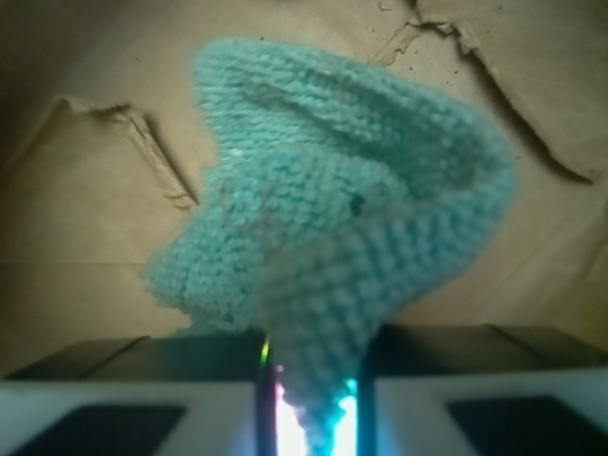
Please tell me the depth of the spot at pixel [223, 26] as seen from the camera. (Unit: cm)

The spot at pixel [223, 26] sits about 12.4cm away.

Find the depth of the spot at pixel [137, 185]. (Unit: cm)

12.5cm, roughly.

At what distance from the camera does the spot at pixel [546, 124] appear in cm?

Estimated at 11.7cm.

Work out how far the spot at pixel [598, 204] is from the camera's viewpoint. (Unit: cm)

12.0cm, roughly.

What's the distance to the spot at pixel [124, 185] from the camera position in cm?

I'd estimate 12.5cm.

